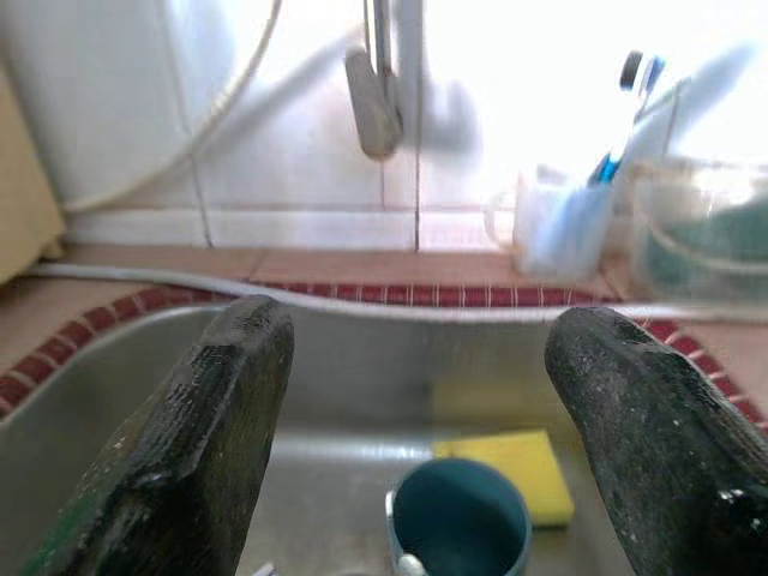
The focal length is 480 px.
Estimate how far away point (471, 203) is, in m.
0.408
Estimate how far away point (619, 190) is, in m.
0.329
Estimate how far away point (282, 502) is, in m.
0.391
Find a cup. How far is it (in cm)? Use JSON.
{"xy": [459, 521], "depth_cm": 30.6}
